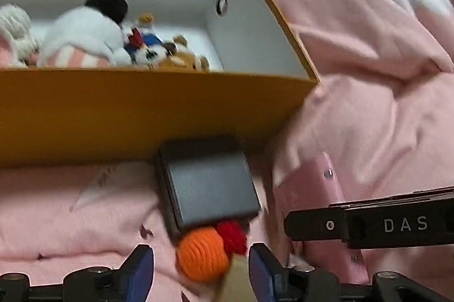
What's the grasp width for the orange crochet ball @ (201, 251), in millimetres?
38 millimetres
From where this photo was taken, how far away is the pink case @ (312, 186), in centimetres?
29.0 centimetres
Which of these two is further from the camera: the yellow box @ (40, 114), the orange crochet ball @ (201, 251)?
the orange crochet ball
